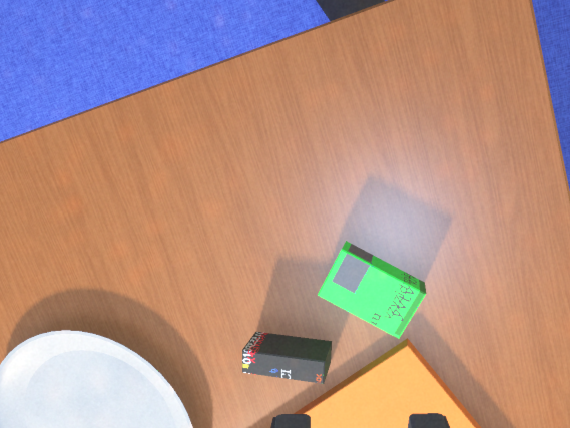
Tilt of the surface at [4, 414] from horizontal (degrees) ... 30
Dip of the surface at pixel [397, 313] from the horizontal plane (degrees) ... 0
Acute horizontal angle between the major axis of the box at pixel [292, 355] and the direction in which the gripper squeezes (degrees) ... 3
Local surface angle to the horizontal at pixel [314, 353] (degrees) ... 90
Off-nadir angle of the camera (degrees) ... 19
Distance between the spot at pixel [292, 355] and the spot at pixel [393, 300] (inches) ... 3
